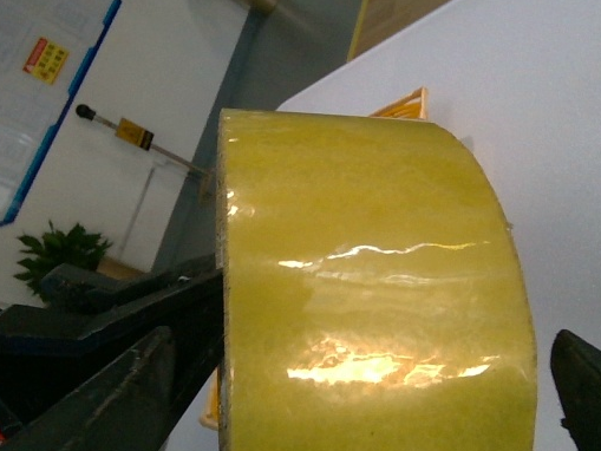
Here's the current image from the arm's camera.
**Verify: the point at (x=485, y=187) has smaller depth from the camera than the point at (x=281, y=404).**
No

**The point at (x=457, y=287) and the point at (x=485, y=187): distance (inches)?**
1.0 inches

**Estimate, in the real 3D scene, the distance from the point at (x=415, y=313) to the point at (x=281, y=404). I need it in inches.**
1.1 inches

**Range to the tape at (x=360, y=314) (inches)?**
3.2 inches

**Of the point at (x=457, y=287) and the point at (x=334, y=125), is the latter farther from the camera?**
Yes

